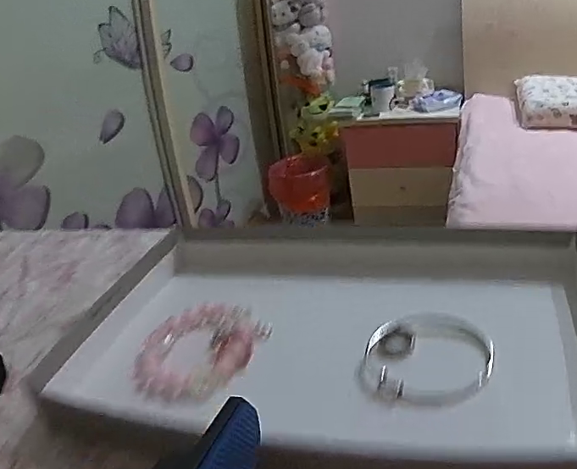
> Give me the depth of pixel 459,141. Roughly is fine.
1.7 meters
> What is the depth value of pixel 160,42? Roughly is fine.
1.6 meters
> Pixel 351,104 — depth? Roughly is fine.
2.0 meters
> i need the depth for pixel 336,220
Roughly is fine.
2.2 meters
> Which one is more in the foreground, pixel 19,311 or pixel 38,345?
Pixel 38,345
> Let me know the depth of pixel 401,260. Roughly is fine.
0.4 meters
